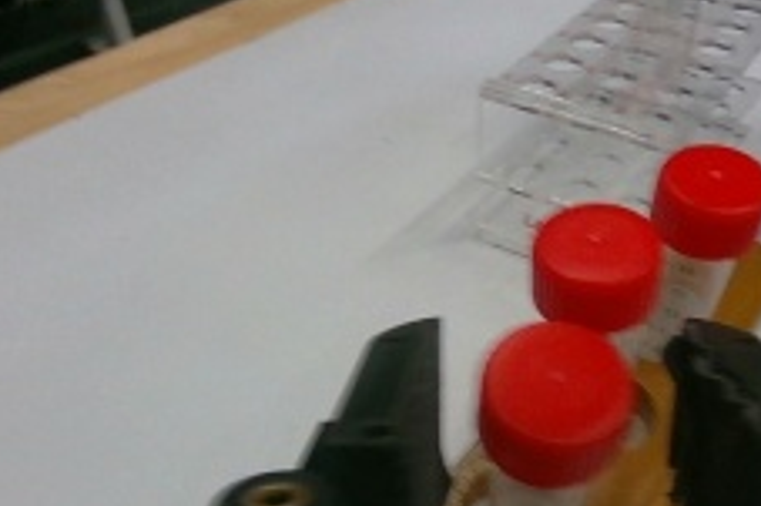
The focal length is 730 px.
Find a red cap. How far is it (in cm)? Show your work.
Pixel: (558, 397)
Edges: (556, 323), (556, 487)
Apparent span = 487 - 323 = 164 px
True span ~ 1.9 cm
Depth = focal length * true span / apparent span = 730 * 1.9 / 164 = 8.5 cm
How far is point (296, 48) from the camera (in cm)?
45.2
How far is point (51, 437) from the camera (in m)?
0.245
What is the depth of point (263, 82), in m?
0.421
